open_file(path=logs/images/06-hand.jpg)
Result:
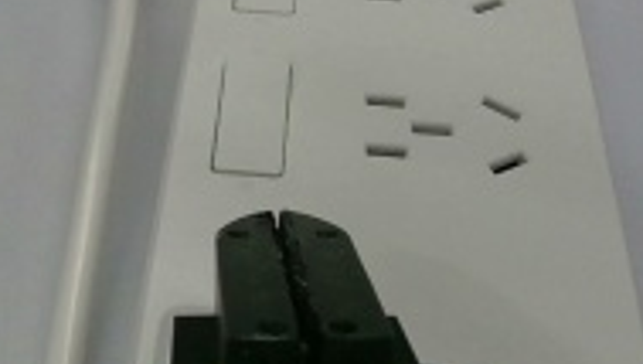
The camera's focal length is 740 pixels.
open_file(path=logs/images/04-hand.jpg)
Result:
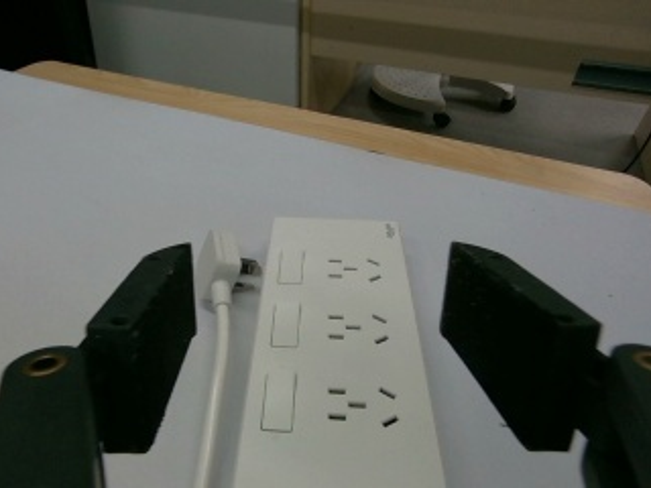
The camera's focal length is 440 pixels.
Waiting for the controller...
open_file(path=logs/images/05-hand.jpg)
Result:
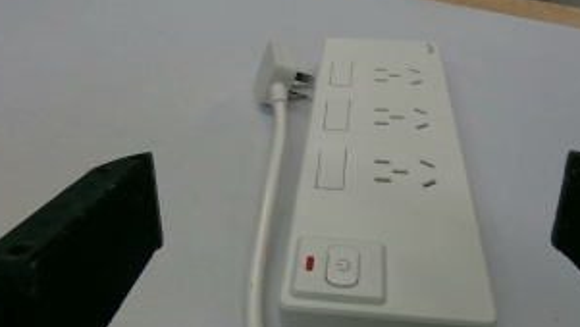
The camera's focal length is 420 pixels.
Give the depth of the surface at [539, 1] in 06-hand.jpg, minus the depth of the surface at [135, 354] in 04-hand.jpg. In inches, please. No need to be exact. 4 inches
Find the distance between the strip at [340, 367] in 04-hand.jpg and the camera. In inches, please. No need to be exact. about 8 inches
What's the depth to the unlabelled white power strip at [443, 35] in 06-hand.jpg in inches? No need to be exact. about 7 inches
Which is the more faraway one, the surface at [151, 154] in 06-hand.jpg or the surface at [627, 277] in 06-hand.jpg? the surface at [151, 154] in 06-hand.jpg
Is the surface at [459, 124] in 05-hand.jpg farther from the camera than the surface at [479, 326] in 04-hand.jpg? yes
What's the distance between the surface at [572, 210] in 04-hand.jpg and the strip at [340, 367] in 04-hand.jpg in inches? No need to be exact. about 10 inches
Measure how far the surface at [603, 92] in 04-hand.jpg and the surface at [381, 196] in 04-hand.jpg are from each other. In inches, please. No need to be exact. about 47 inches
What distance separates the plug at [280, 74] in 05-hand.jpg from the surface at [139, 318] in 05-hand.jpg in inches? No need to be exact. about 6 inches
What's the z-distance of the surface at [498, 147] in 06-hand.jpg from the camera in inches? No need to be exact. about 6 inches
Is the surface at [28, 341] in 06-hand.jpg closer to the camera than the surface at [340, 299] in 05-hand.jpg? yes
